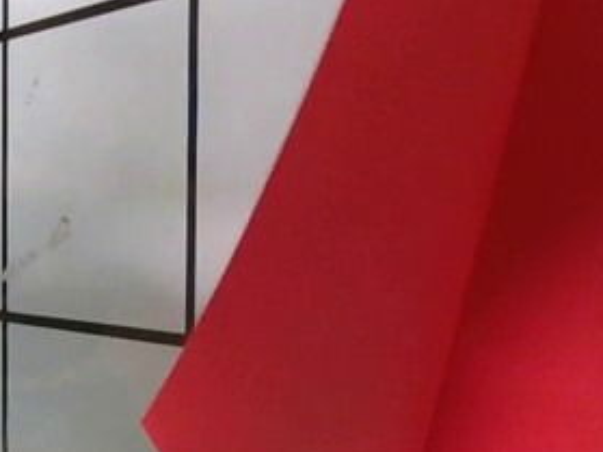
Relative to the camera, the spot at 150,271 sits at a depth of 25.3 centimetres.
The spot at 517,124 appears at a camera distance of 17.2 centimetres.
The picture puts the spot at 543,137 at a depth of 16.9 centimetres.
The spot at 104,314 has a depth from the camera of 26.8 centimetres.
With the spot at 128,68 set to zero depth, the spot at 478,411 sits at -8.5 centimetres.
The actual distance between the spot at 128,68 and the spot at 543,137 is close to 13.9 centimetres.
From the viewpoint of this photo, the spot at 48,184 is 28.9 centimetres away.
